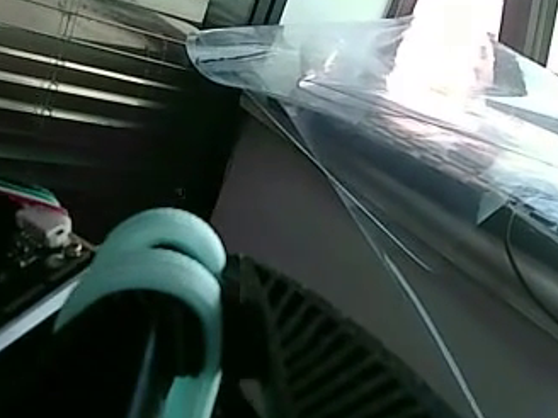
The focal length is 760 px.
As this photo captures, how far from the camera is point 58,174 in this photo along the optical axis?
0.695 metres

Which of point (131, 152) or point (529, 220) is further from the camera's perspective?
point (131, 152)

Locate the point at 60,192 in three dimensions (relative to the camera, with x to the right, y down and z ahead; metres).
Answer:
(-0.201, -0.015, 0.704)

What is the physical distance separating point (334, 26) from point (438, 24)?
0.126 metres

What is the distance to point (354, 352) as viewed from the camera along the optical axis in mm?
108

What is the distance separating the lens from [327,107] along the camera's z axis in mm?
567

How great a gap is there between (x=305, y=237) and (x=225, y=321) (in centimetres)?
54.4

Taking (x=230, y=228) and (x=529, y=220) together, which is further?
(x=230, y=228)

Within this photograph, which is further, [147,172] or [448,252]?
[147,172]

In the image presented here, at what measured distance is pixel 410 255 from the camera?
1.731 ft

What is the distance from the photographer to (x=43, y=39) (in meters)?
0.623

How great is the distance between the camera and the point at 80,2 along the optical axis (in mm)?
625

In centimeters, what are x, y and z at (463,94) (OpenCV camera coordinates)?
(15.3, -9.5, 63.0)

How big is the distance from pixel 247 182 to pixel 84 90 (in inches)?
6.88

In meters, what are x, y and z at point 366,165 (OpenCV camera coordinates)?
(0.063, -0.031, 0.554)

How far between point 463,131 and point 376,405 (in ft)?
1.636

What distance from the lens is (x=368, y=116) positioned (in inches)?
22.39

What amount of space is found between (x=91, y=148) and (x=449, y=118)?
12.77 inches

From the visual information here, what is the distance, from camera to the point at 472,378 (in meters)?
0.526

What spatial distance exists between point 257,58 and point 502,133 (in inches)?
7.80

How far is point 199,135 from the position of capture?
2.461ft
